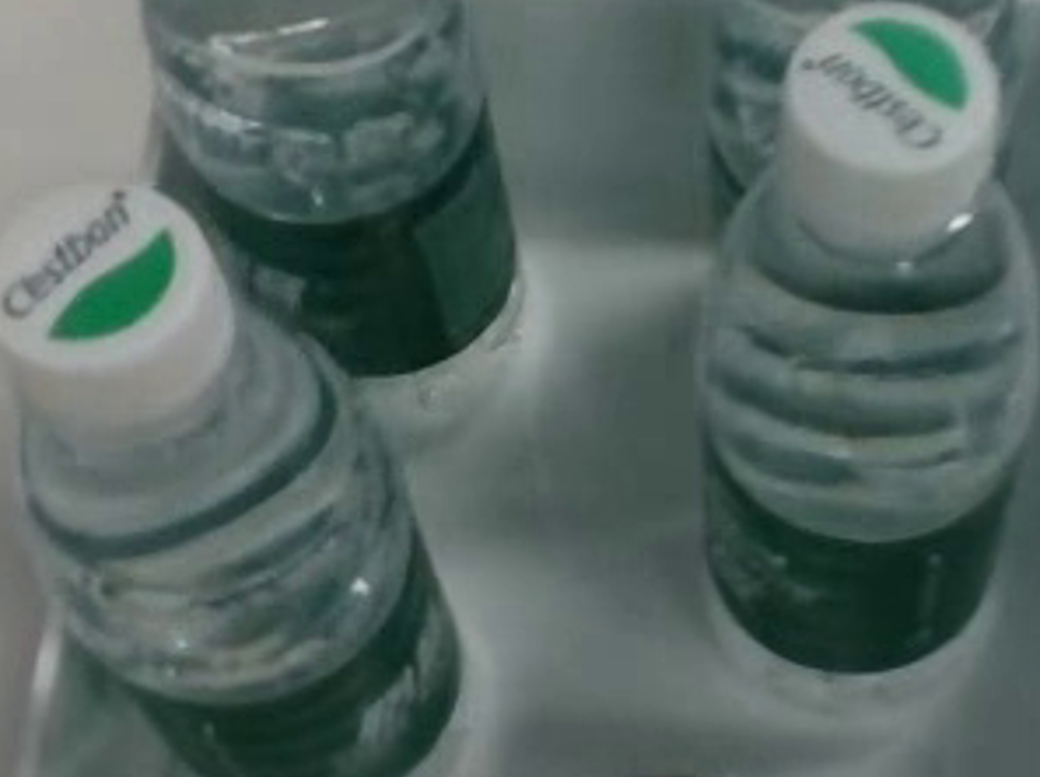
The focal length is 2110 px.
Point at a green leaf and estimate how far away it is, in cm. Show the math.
Position in the image: (117, 299)
Opposite edges: (61, 337), (174, 260)
Apparent span = √((174 − 61)² + (337 − 260)²) = 137 px
Actual span ≈ 1.8 cm
Distance from the camera = focal length × actual span ÷ apparent span = 2110 × 1.8 ÷ 137 = 27.7 cm
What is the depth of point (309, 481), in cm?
33.0
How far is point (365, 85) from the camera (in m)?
0.380
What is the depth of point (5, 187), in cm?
52.5
